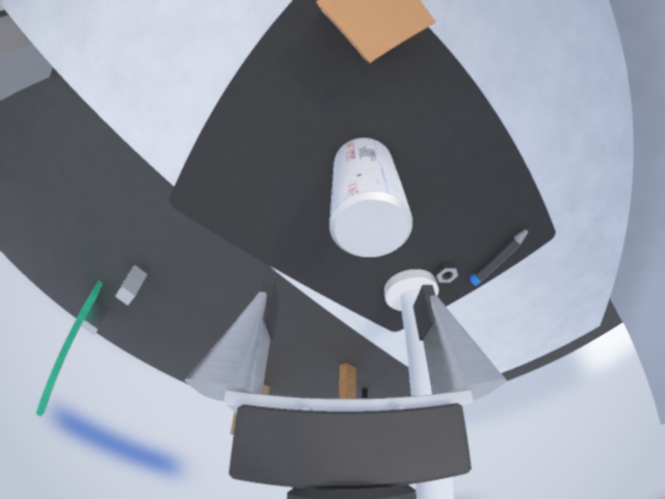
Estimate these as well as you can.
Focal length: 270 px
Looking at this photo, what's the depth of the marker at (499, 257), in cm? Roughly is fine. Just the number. 37
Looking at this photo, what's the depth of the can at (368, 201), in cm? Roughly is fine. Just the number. 19
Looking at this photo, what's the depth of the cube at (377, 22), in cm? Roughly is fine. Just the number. 15
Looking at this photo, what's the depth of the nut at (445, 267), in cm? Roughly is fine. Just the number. 39
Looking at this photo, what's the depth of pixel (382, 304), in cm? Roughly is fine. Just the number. 48
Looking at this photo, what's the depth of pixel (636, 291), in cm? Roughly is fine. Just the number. 42
